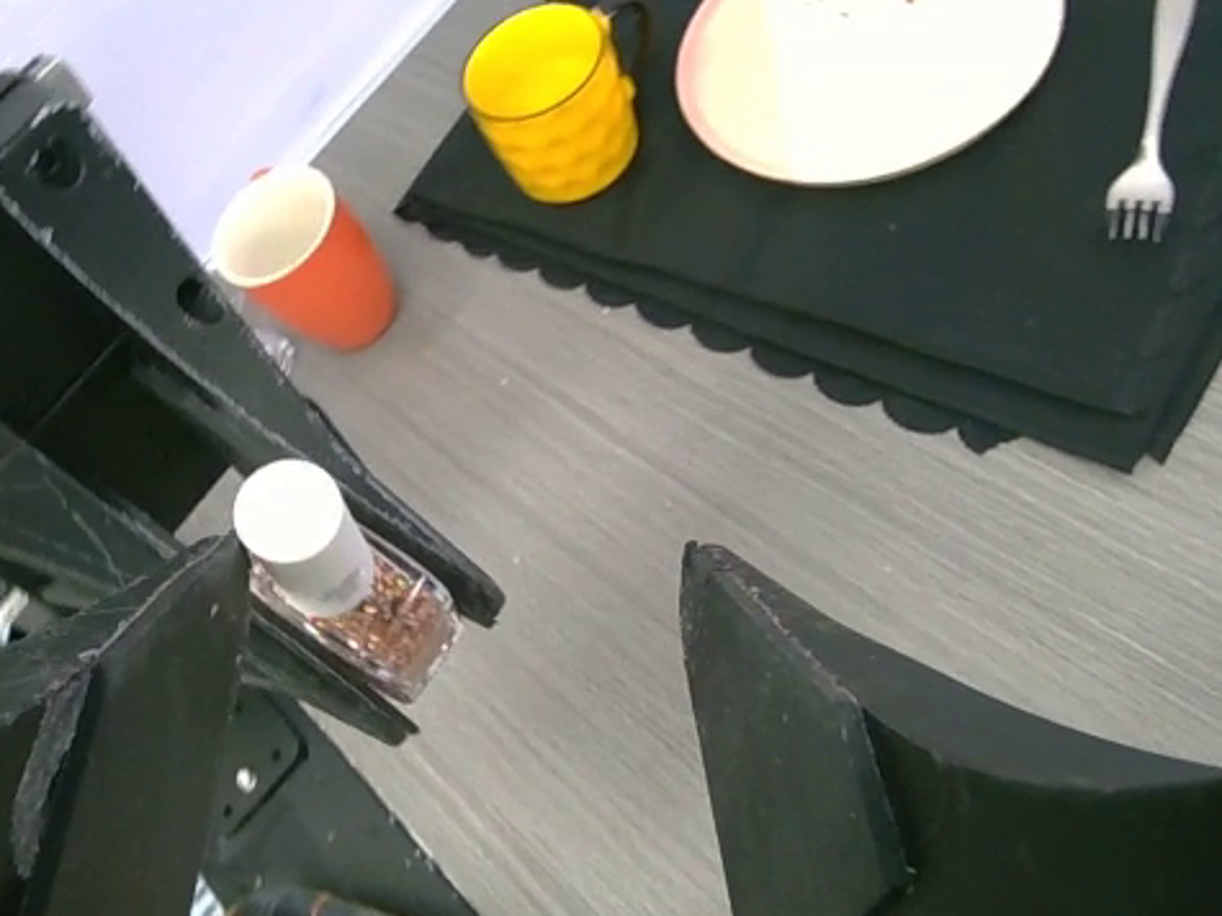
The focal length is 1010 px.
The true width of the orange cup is 7.5 cm.
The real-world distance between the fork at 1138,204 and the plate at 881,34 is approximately 18.0 cm.
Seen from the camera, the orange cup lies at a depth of 60.6 cm.
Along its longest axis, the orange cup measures 12.1 cm.
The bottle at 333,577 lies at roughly 15.2 cm from the camera.
